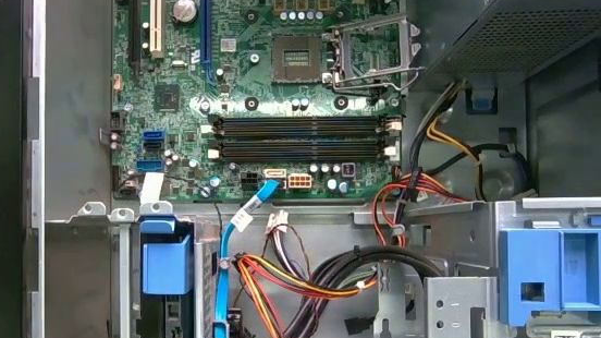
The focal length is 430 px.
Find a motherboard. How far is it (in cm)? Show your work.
Location: (250, 59)
Endpoints: (112, 77), (403, 77)
Size in the image = 403 - 112 = 291 px
Actual size: about 24.0 cm
Depth = focal length * actual size / size in the image = 430 * 24.0 / 291 = 35.5 cm
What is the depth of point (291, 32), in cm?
36.1
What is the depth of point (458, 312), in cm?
20.9
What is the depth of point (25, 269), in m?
0.213
